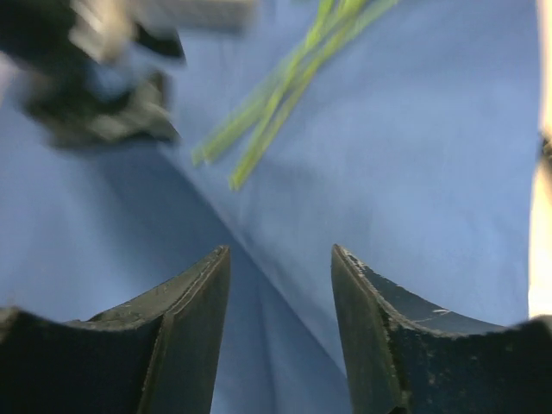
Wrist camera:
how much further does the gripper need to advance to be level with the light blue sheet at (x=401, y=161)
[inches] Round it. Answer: 7 inches.
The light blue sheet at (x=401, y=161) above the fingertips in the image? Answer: Yes.
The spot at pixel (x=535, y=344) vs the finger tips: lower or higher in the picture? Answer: Lower.
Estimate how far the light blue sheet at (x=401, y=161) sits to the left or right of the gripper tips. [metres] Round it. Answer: Right by 0.12 metres.
